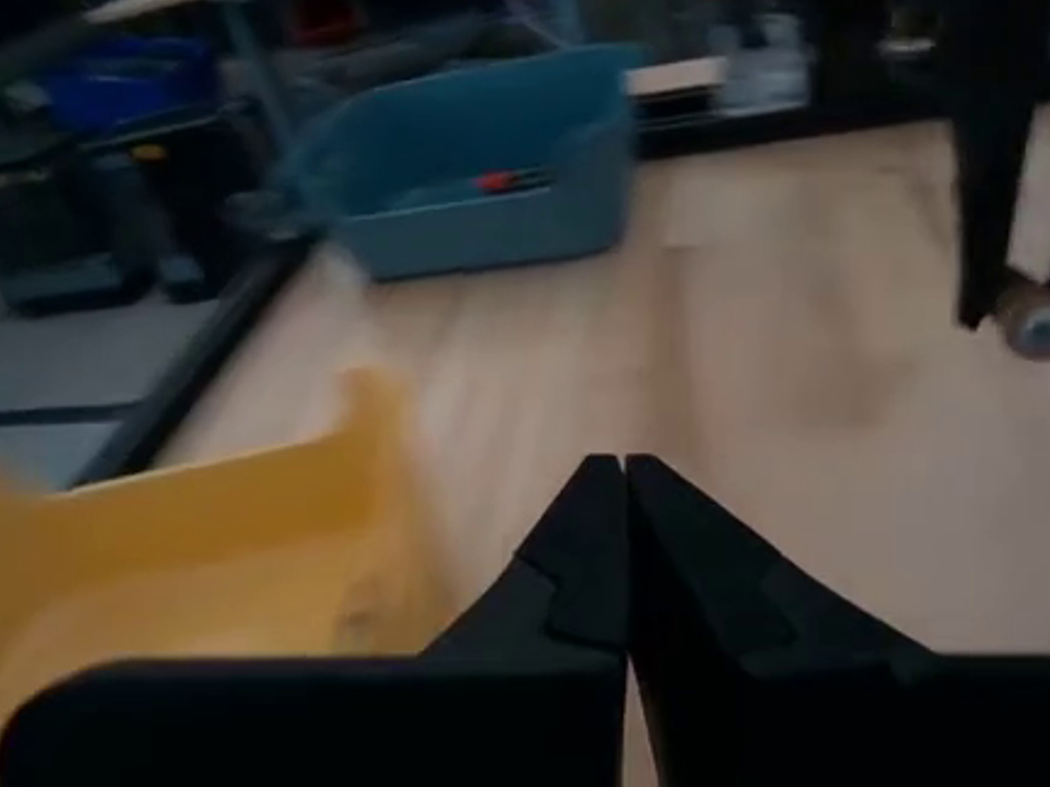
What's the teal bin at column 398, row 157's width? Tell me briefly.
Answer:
The width across the teal bin at column 398, row 157 works out to 7.7 in.
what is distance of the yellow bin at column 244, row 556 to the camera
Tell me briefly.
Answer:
The yellow bin at column 244, row 556 has a depth from the camera of 12.5 in.
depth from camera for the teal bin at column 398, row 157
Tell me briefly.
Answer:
Measured from the camera, the teal bin at column 398, row 157 is 21.7 in away.
